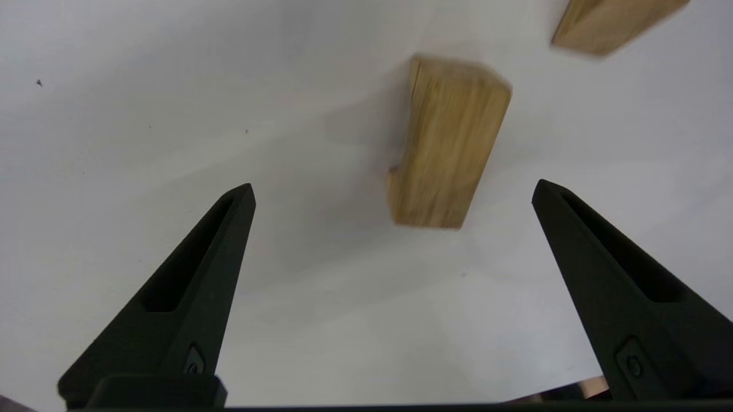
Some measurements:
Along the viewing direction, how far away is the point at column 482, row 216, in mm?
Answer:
188mm
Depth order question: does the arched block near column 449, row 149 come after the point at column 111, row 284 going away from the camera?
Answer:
No
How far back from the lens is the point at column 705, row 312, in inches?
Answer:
2.8in
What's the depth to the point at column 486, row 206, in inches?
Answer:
7.2in
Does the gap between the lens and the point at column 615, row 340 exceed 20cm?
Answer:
No
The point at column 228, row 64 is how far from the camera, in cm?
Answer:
13.6cm
